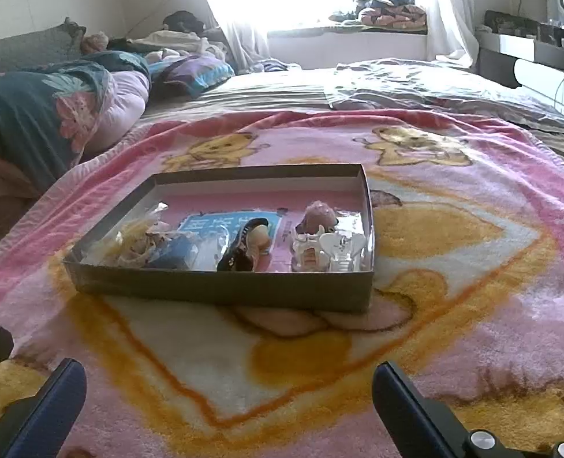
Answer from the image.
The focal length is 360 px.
Input: is pixel <163, 20> more distant from the lens than pixel <32, 15>
Yes or no?
Output: yes
Input: Need depth of pixel <398, 221> from the camera. Report lengths in centimetres. Roughly is fine.
Output: 39
Input: Calculate the distance from pixel <275, 29> to pixel <84, 73>. Report lengths in centimetres. Roughly is fine.
Output: 234
